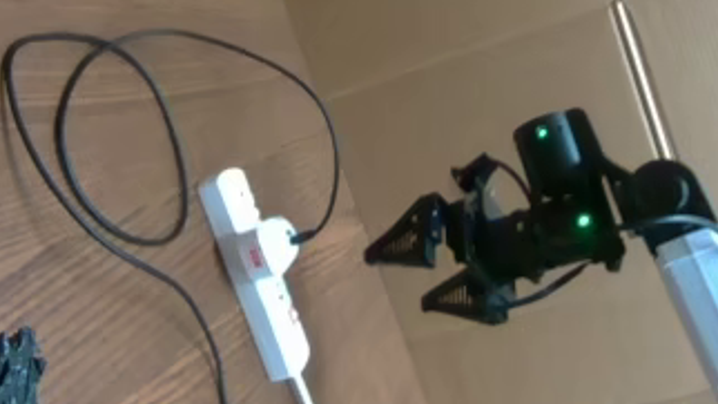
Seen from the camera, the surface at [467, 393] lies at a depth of 111.6 centimeters.
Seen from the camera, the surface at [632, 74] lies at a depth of 94.9 centimeters.
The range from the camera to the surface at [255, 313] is 70.3 centimeters.
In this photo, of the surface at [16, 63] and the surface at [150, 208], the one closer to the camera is the surface at [16, 63].
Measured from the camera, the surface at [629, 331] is 102.8 centimeters away.
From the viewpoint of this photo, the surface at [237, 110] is 80.9 centimeters away.
